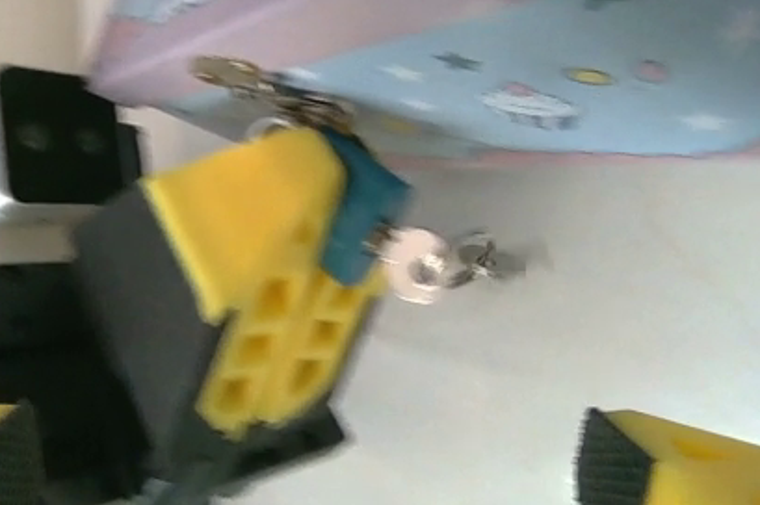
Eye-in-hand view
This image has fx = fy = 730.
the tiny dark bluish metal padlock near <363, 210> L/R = right
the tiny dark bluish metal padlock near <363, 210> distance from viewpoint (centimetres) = 14.4
